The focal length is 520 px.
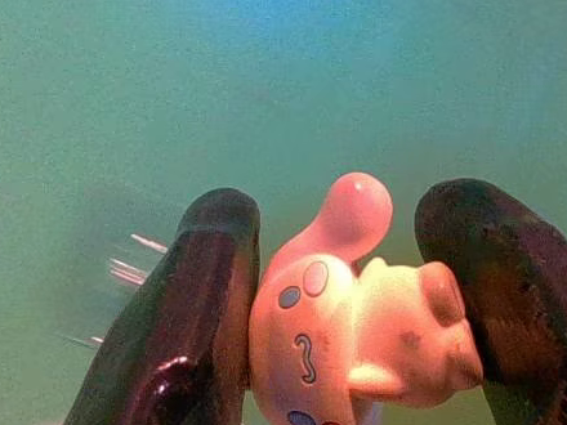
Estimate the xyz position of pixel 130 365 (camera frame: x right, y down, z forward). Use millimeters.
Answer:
(-17, 17, 62)

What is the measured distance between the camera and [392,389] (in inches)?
2.95

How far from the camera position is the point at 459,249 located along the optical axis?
7.9 centimetres

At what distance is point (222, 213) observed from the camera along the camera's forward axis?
0.285 feet

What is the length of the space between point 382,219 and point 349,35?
0.05 meters

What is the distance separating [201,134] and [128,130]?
0.056 feet

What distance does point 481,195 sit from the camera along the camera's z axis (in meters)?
0.08

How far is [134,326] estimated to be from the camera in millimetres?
66

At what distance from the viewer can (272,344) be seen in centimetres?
7.7

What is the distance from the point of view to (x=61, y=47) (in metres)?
0.12

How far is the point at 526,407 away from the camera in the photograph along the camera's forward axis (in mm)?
67

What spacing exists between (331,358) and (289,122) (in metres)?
0.06

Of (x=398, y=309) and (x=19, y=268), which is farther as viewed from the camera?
(x=19, y=268)

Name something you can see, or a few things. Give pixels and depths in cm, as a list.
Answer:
- pink cartoon-figure key charm (351, 350): 7.5 cm

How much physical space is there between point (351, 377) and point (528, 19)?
9.3 centimetres

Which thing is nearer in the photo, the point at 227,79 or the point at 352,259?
the point at 352,259

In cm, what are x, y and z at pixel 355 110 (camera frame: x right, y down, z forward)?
(1.7, -2.4, 12.0)
